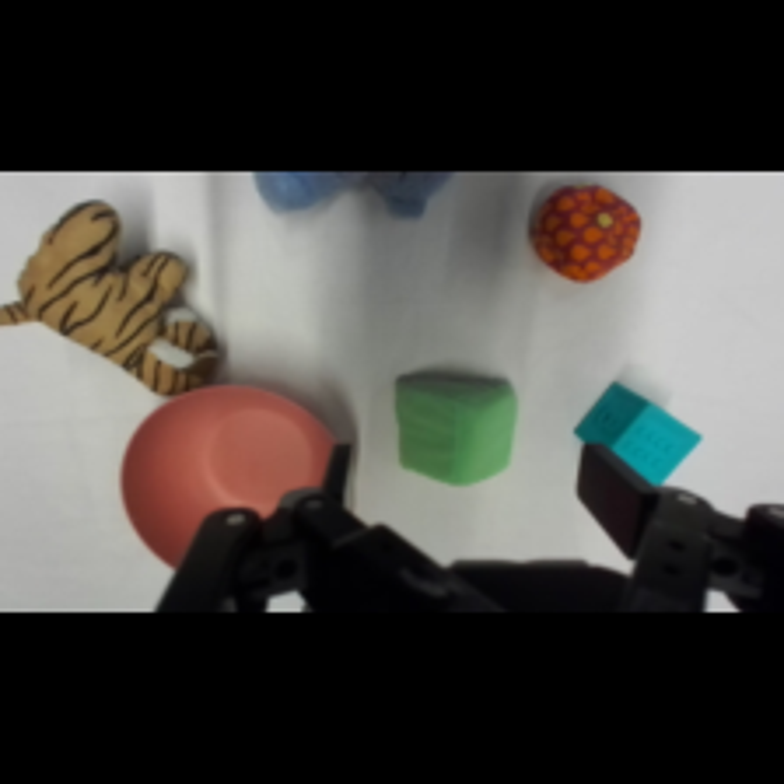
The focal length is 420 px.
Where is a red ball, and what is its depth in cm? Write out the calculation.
Location: (586, 232)
Opposite edges: (549, 196), (618, 265)
Size in pixels = √((618 − 549)² + (265 − 196)²) = 98 px
Actual size ≈ 6.5 cm
Depth = focal length × actual size / size in pixels = 420 × 6.5 / 98 = 27.9 cm
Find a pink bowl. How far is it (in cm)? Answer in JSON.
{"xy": [218, 474], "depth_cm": 37.2}
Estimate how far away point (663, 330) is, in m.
0.346
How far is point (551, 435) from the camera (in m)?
0.371
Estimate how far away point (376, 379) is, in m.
0.352
